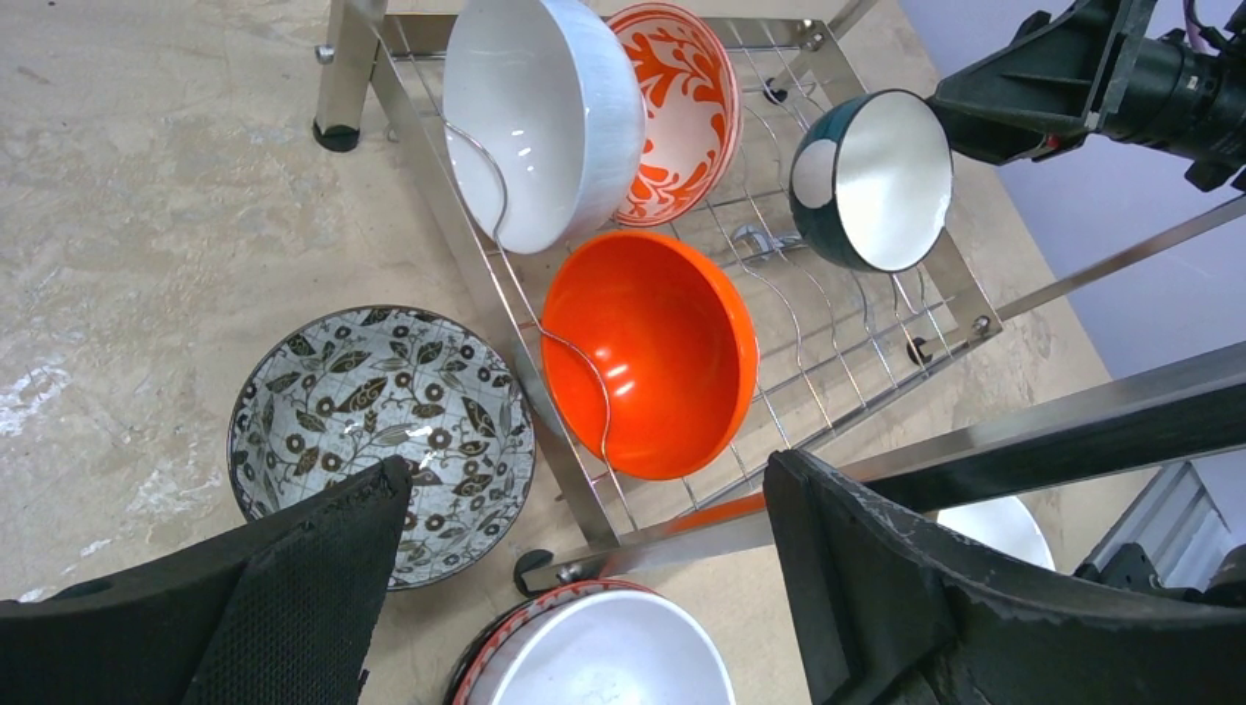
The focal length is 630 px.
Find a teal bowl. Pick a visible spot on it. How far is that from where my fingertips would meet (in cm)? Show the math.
Where the fingertips would meet: at (599, 465), depth: about 14.8 cm
Teal bowl: at (872, 165), depth: about 40.9 cm
Forward = object depth - fingertip depth = 40.9 - 14.8 = 26.1 cm
Right of the fingertips: about 16.4 cm
Down from the fingertips: about -15.1 cm
Distance = sqrt(forward^2 + right^2 + down^2) = sqrt(26.1^2 + 16.4^2 + (-15.1)^2) = 34.3 cm
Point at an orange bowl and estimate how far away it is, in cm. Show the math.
Position in the image: (642, 304)
Edges: (650, 232), (650, 479)
Apparent size = 479 - 232 = 247 px
Physical size: about 11.1 cm
Depth = focal length * physical size / apparent size = 630 * 11.1 / 247 = 28.3 cm
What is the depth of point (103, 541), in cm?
24.2
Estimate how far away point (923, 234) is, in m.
0.414
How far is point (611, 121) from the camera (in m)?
0.255
